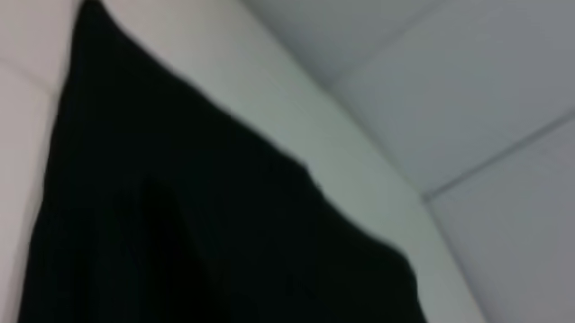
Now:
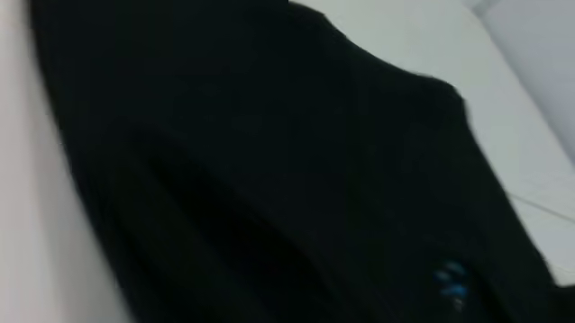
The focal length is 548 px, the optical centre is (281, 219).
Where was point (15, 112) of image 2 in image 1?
[26, 160]
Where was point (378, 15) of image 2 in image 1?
[345, 165]
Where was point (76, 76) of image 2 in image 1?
[86, 145]
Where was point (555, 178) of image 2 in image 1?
out of view
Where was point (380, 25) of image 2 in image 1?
[346, 174]
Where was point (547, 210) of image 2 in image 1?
out of view
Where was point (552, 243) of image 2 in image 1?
out of view
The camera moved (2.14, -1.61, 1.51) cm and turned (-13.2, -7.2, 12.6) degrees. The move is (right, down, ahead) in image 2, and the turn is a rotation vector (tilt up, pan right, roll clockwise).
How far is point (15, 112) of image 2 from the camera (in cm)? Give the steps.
Same point in image 1: (26, 160)
Lens distortion: small
Without the rotation = (26, 160) rotated by (13.2, 7.2, -12.6) degrees = (77, 85)
Parallax in x = 77 - 15 = 62 px
Pixels from centre = 77 - 281 = -204 px
Depth = (focal length * move right - pixels from centre * move ahead) / parallax = (548 * 2.14 - (-204) * 1.51) / 62 = (1172.72 - (-308.04)) / 62 = 1480.76 / 62 = 23.9 cm
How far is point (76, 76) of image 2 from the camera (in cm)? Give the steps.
Same point in image 1: (86, 145)
Lens distortion: small
Without the rotation = (86, 145) rotated by (13.2, 7.2, -12.6) degrees = (127, 55)
Parallax in x = 127 - 76 = 51 px
Pixels from centre = 127 - 281 = -154 px
Depth = (focal length * move right - pixels from centre * move ahead) / parallax = (548 * 2.14 - (-154) * 1.51) / 51 = (1172.72 - (-232.54)) / 51 = 1405.26 / 51 = 27.6 cm
